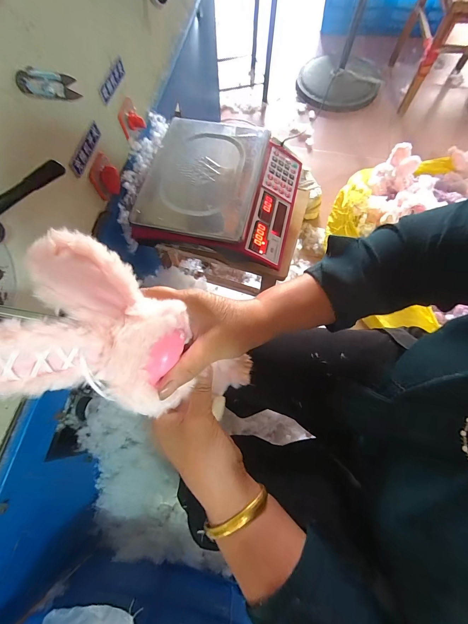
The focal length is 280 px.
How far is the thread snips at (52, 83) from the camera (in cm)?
37.4
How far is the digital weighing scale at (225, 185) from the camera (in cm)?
60.6
